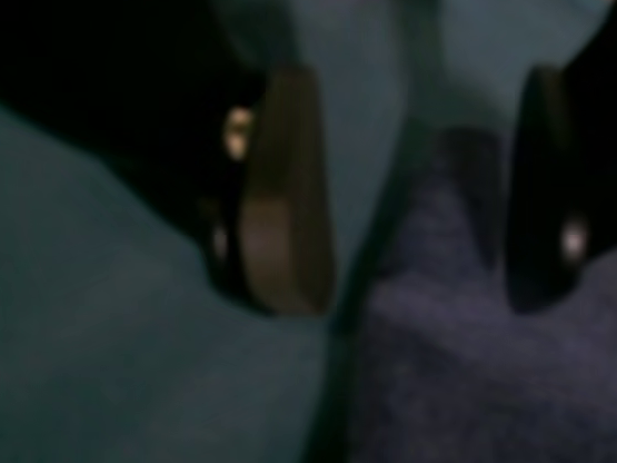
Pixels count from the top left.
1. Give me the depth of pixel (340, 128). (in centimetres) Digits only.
14.1
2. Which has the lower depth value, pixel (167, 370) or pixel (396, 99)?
pixel (167, 370)
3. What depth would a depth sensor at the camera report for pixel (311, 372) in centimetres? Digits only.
11.1
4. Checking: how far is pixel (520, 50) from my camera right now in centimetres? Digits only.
18.4
